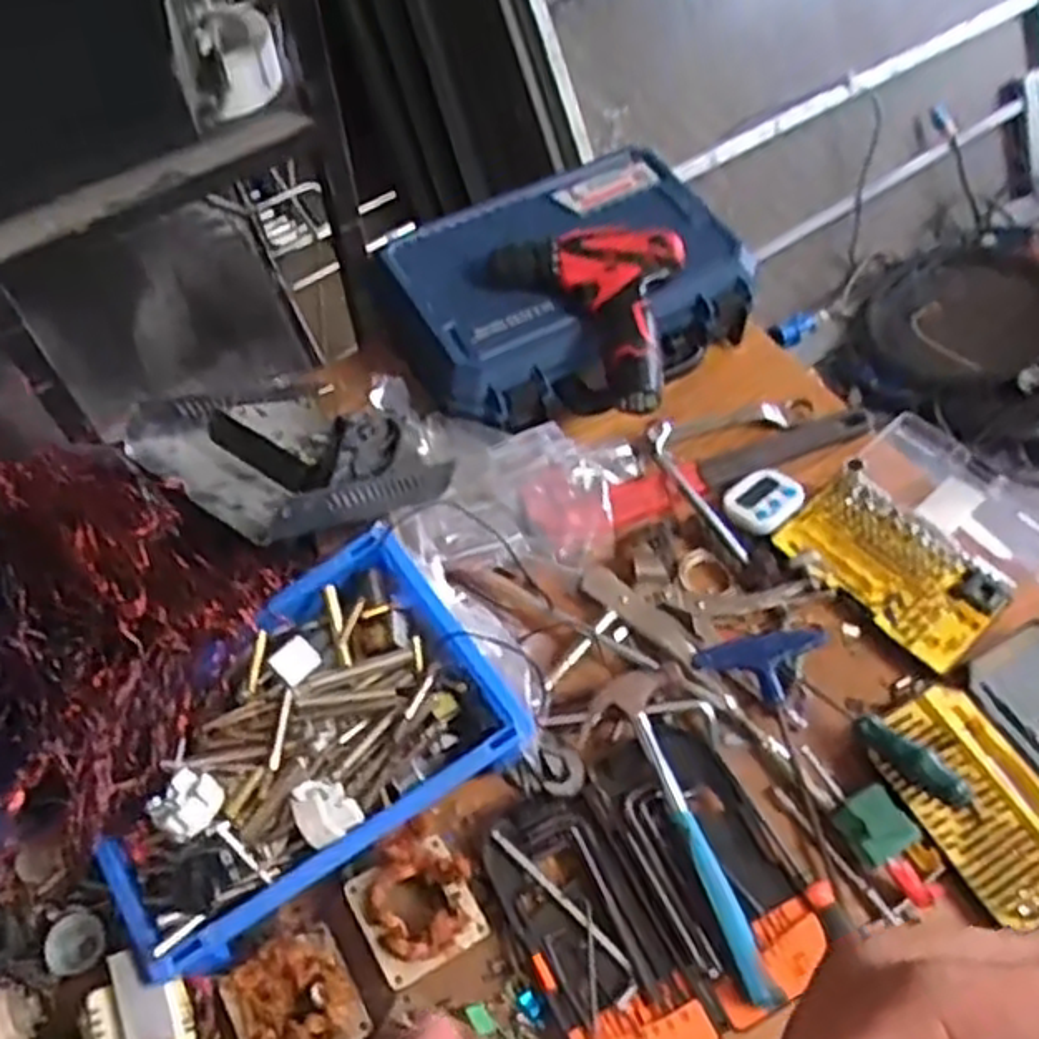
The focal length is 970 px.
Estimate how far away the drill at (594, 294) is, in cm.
92.8
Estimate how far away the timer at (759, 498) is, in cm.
91.8
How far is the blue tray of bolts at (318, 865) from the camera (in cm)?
73.7
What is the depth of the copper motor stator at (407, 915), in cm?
71.6
